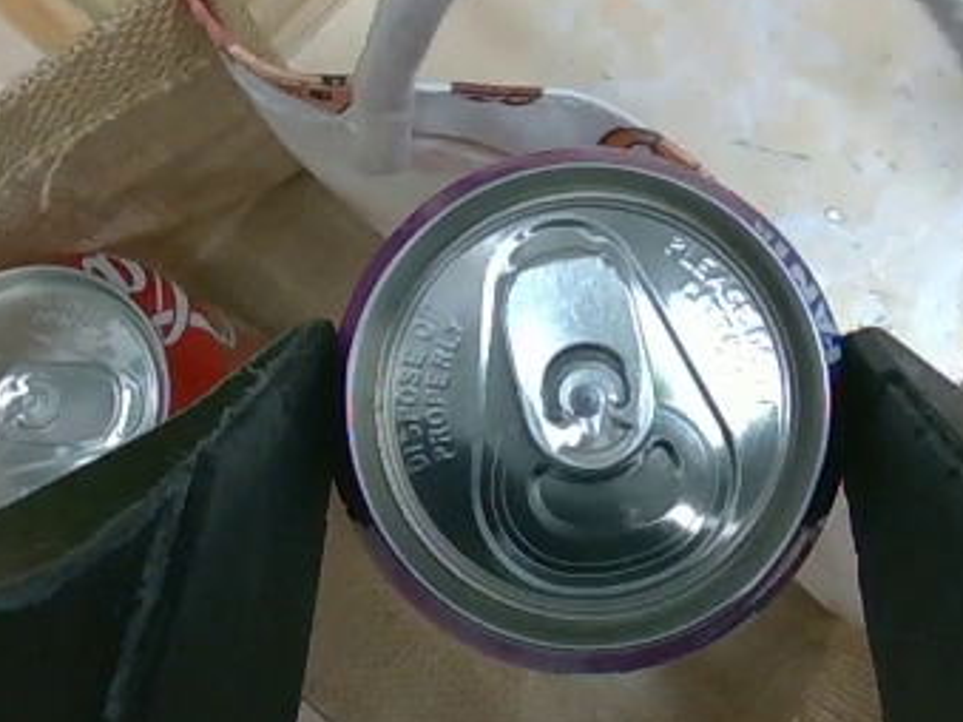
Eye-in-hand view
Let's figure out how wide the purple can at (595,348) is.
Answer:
5.5 cm
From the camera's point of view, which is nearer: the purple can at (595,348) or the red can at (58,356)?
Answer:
the purple can
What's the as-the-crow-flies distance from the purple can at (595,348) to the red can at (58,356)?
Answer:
13.8 cm
